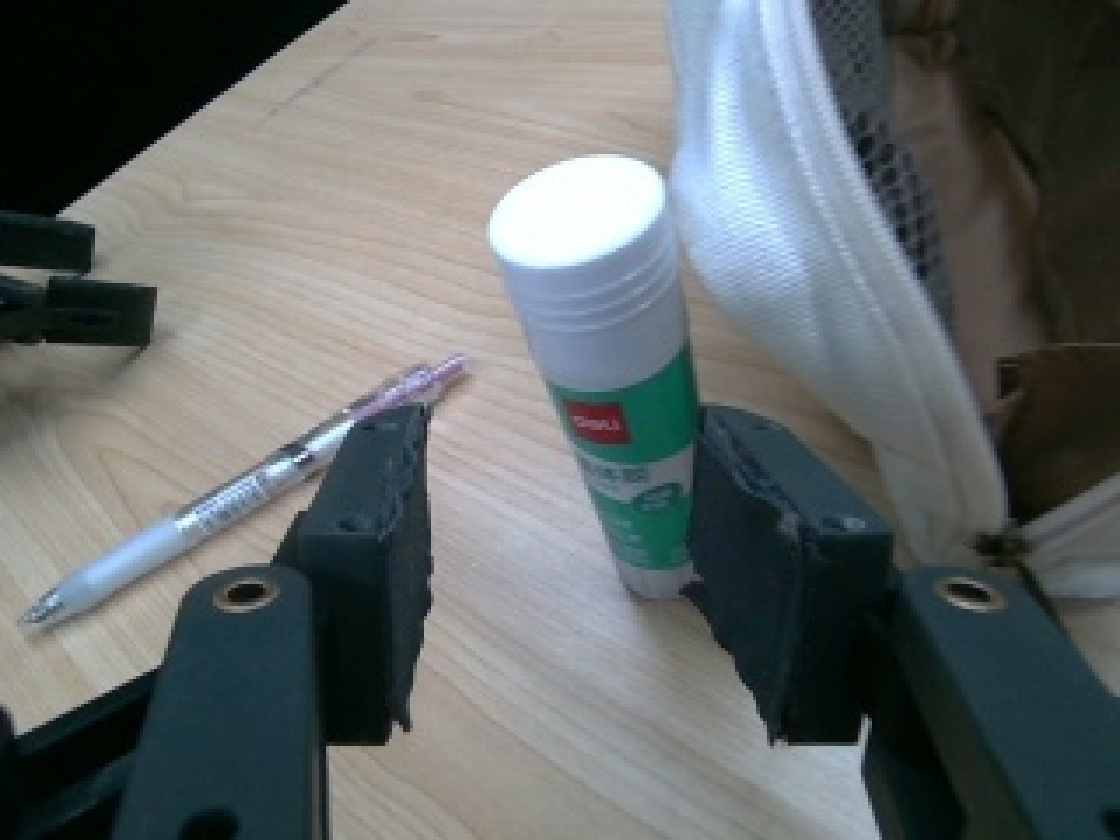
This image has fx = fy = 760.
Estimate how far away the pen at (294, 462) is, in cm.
22.0
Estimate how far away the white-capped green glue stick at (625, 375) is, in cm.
12.0
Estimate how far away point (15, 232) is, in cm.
33.1
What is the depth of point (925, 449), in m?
0.113
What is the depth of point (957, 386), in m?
0.102
